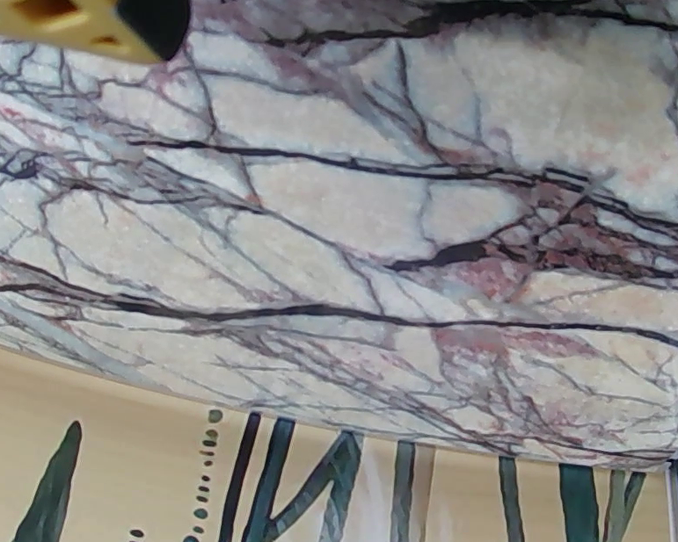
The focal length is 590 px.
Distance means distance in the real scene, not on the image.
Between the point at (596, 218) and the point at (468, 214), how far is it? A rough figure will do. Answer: 6 cm
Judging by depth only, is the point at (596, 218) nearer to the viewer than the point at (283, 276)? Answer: Yes
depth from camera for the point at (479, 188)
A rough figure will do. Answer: 24 cm
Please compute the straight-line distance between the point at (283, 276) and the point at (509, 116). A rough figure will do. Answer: 15 cm
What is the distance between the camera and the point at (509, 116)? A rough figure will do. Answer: 21 cm
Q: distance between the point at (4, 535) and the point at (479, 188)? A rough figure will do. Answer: 44 cm
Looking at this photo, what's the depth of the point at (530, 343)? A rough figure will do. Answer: 30 cm
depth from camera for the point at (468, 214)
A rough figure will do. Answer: 25 cm
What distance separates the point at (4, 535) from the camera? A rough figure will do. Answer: 38 cm
